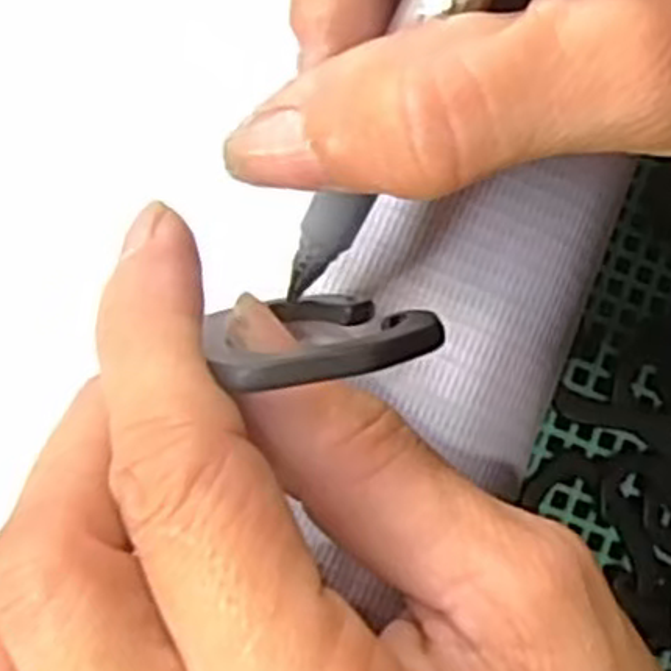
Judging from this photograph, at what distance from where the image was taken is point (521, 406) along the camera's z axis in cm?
18.2

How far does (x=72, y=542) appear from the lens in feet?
0.41

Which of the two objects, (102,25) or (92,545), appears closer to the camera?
(92,545)

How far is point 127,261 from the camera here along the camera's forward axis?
0.461 feet

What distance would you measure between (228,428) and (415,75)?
49 millimetres

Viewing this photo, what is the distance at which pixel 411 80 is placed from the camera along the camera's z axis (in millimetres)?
128

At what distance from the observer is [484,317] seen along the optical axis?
0.595ft

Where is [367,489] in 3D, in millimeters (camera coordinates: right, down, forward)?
(4, 20, 141)

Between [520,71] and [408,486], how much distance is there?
5.6cm

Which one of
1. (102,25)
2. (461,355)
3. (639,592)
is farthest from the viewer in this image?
(639,592)

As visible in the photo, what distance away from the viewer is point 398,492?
14.1 centimetres

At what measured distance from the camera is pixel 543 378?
7.24 inches

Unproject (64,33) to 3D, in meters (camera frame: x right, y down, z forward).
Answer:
(-0.052, -0.058, 0.202)

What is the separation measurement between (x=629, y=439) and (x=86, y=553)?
242 millimetres

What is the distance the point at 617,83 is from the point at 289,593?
0.07 metres

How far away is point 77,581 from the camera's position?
12.2cm

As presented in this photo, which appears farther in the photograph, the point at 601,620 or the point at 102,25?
the point at 102,25

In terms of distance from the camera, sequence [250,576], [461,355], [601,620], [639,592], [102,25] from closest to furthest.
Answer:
[250,576] → [601,620] → [461,355] → [102,25] → [639,592]

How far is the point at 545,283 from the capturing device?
183 mm

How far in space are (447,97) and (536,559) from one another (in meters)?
0.06

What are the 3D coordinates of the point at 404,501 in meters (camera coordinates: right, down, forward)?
(0.009, 0.022, 0.141)

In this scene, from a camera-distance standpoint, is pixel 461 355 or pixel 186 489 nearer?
pixel 186 489
